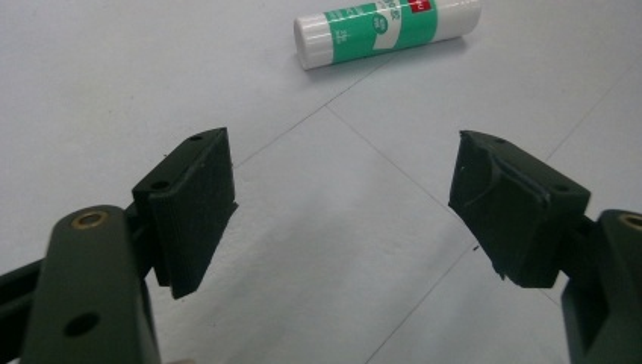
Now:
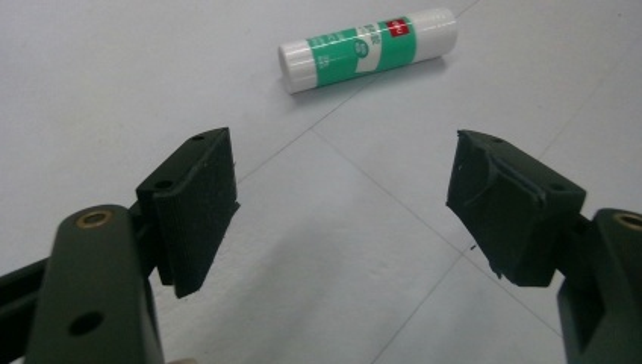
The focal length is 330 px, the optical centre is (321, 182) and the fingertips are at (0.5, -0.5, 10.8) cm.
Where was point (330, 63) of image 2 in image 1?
[348, 39]
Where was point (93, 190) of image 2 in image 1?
[102, 160]
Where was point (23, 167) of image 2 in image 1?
[32, 135]
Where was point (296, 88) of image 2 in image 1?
[311, 64]
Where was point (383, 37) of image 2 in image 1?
[404, 12]
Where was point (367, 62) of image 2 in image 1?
[385, 39]
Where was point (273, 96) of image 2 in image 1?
[287, 71]
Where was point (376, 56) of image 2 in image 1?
[395, 33]
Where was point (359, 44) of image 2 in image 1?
[378, 20]
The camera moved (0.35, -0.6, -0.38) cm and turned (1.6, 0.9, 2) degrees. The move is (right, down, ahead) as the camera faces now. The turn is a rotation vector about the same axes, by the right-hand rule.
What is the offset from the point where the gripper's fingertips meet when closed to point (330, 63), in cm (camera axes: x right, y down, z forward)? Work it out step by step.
Match in image 1: (348, 39)
Lens distortion: small
Corrected for the turn = (348, 39) rotated by (-1.6, -0.9, -2) degrees = (338, 49)
Parallax in y = 49 - 63 = -14 px
Pixels from centre = 49 - 182 = -133 px
Depth = (focal length * move down - pixels from centre * move ahead) / parallax = (330 * (-0.6) - (-133) * (-0.38)) / (-14) = (-198 - 50.54) / (-14) = -248.54 / (-14) = 17.8 cm
Right of the camera = (x - centre x) * depth / focal length = (330 - 321) * 17.8 / 330 = 0.5 cm
Down from the camera = (y - centre y) * depth / focal length = (63 - 182) * 17.8 / 330 = -6.4 cm
From the fingertips = (right, down, depth) - fingertips = (0.5, -6.4, 17.8) - (0.5, -0.5, 10.8) = (0.0, -5.9, 7.0) cm
Between the fingers? no
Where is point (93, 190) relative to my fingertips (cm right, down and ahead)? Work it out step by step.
Match in image 1: (102, 160)
Lens distortion: small
Corrected for the turn = (102, 160) rotated by (-1.6, -0.9, -2) degrees = (94, 177)
Parallax in y = 177 - 190 = -13 px
Pixels from centre = 177 - 182 = -5 px
Depth = (focal length * move down - pixels from centre * move ahead) / parallax = (330 * (-0.6) - (-5) * (-0.38)) / (-13) = (-198 - 1.9) / (-13) = -199.9 / (-13) = 15.4 cm
Right of the camera ≈ -10.8 cm
Down from the camera ≈ 0.4 cm
From the fingertips = (right, down, depth) - fingertips = (-10.8, 0.4, 15.4) - (0.5, -0.5, 10.8) = (-11.3, 0.9, 4.6) cm
Between the fingers? no
